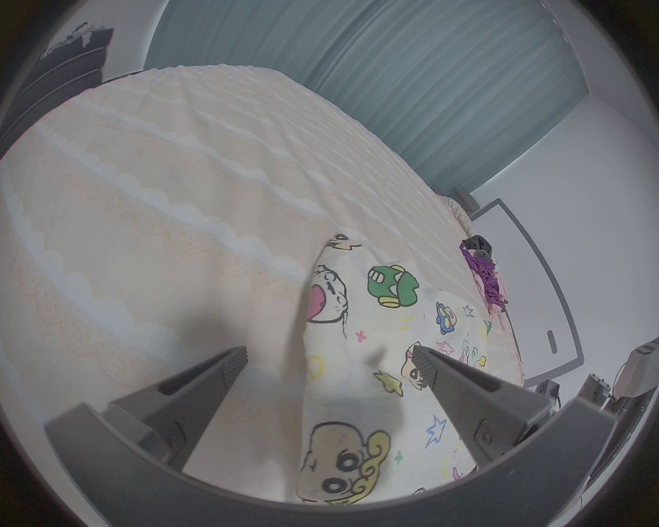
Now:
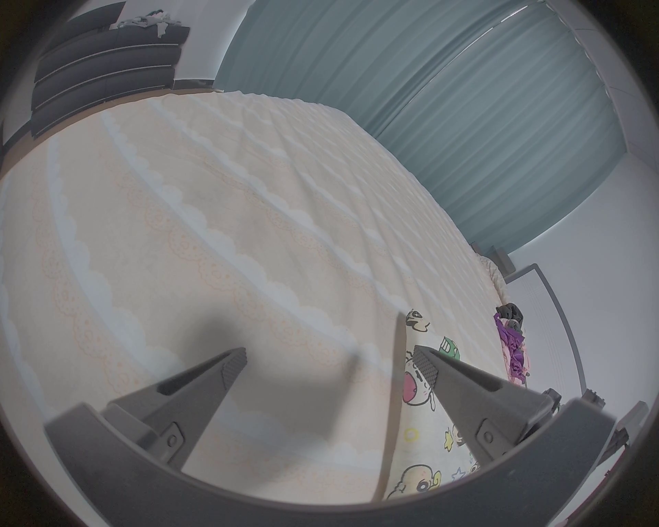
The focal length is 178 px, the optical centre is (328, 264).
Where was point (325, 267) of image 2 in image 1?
[205, 174]
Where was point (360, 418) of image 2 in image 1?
[236, 320]
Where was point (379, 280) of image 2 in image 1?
[280, 187]
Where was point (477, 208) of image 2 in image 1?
[433, 149]
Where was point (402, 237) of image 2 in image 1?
[326, 159]
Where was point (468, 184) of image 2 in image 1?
[420, 126]
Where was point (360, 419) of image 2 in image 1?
[236, 322]
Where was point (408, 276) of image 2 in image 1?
[328, 188]
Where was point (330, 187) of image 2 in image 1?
[232, 119]
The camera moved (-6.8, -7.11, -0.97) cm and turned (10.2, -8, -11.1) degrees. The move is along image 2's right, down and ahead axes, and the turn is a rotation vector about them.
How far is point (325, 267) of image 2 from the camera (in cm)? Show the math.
Match in image 1: (205, 174)
Lens distortion: too large to triangulate
Depth by eye ~ 15.7 cm
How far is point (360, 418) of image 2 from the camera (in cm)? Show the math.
Match in image 1: (236, 320)
Lens distortion: too large to triangulate
Depth by eye ~ 10.1 cm
